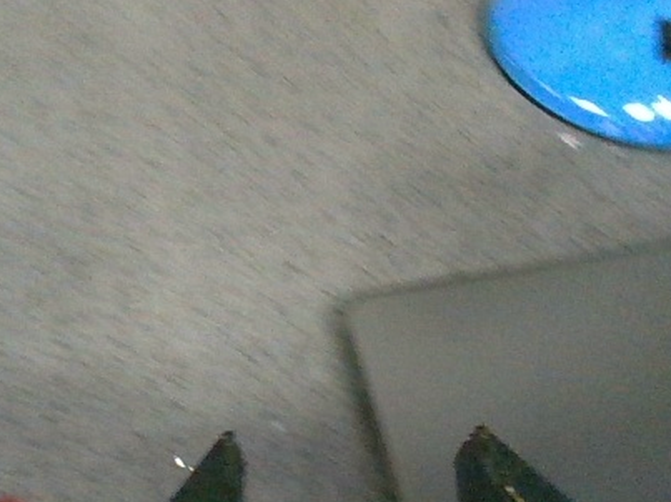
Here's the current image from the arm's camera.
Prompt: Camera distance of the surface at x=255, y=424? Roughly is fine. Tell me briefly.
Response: Roughly 215 mm from the viewpoint.

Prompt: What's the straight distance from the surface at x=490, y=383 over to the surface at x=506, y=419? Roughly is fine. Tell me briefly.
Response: roughly 14 mm

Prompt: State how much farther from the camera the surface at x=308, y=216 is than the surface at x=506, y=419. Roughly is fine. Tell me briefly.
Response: Roughly 53 mm.

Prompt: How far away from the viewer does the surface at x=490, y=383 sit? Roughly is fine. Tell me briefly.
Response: 232 mm from the camera.

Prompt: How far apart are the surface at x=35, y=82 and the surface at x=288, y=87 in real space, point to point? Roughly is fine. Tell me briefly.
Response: It's about 118 mm.

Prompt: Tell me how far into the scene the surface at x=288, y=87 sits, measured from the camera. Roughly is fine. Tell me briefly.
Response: It's 326 mm away.

